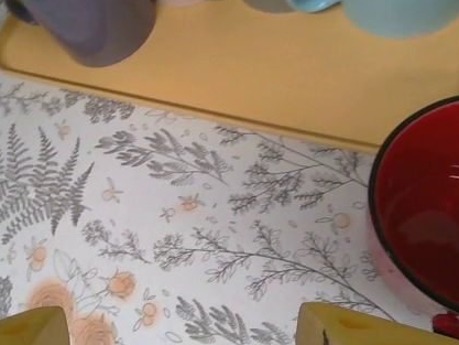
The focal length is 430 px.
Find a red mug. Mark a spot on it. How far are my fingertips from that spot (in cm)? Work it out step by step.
Where the fingertips would meet: at (182, 324), depth ~ 9.3 cm
Red mug: at (455, 211), depth ~ 22.7 cm
Ahead = object depth - fingertip depth = 22.7 - 9.3 = 13.4 cm
Right of the fingertips ~ 14.7 cm
Down from the fingertips ~ -0.9 cm
Straight-line distance = sqrt(ahead**2 + right**2 + down**2) = sqrt(13.4**2 + 14.7**2 + (-0.9)**2) = 19.9 cm
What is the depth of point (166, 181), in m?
0.302
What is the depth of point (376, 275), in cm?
23.7
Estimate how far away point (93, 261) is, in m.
0.300
